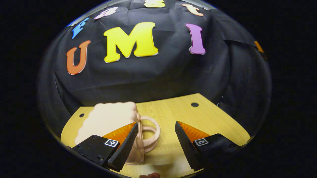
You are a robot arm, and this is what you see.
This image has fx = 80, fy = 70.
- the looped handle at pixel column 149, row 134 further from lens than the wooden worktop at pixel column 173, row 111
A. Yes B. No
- B. No
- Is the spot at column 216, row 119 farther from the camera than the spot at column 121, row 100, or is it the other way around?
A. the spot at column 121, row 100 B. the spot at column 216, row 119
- A. the spot at column 121, row 100
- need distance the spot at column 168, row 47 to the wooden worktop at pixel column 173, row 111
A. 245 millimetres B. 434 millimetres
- B. 434 millimetres
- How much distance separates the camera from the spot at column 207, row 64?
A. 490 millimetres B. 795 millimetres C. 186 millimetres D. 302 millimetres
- A. 490 millimetres
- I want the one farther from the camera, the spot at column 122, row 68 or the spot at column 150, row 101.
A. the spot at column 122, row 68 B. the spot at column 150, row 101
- B. the spot at column 150, row 101
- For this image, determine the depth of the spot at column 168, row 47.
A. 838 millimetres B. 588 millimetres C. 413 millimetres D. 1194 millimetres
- C. 413 millimetres
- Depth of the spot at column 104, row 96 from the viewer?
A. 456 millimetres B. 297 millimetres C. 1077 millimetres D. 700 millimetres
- A. 456 millimetres
